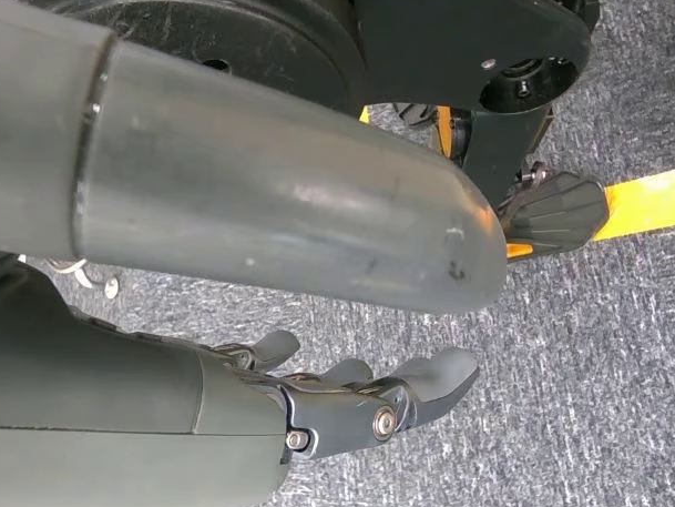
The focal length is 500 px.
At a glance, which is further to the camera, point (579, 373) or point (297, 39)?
point (579, 373)

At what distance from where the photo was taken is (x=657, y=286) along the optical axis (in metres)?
0.614

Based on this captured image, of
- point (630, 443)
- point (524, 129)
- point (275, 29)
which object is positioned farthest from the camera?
point (630, 443)

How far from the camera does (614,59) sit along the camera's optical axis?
2.236 feet

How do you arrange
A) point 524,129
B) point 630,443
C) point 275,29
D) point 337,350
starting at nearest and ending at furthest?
point 275,29 → point 524,129 → point 630,443 → point 337,350

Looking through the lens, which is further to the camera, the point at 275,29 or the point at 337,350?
the point at 337,350

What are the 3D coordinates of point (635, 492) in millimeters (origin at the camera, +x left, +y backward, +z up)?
(-370, -602, -296)

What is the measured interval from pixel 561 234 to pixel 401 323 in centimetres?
28.2

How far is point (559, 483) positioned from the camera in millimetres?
651

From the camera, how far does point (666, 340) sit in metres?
0.602

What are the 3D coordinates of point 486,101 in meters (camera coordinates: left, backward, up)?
(-0.096, -0.315, 0.098)

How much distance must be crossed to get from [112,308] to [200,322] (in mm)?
333

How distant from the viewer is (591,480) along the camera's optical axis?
0.630 metres

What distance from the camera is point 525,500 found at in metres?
0.671

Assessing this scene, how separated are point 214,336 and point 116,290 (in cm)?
38.0

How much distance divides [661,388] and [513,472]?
0.223 metres

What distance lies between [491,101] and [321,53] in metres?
0.180

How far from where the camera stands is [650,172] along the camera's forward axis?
63.8cm

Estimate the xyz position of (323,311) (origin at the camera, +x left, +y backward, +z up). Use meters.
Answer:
(0.026, -0.903, -0.105)

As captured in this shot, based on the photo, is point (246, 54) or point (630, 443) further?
point (630, 443)

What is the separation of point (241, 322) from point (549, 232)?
0.618 m

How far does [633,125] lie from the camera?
2.154ft

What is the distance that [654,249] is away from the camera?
0.622 meters
